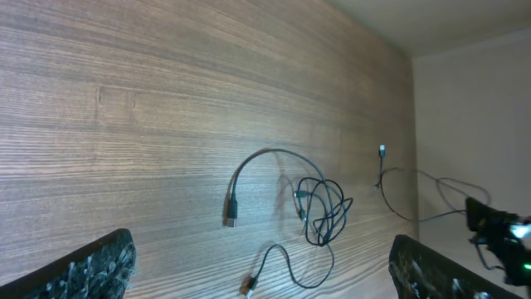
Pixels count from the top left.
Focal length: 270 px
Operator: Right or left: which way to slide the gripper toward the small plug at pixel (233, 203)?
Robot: left
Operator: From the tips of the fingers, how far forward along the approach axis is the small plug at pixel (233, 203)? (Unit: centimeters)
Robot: 25.4
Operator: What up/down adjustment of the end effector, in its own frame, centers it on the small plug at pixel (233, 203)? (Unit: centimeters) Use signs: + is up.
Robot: -17.6
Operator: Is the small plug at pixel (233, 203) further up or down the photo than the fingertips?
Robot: up
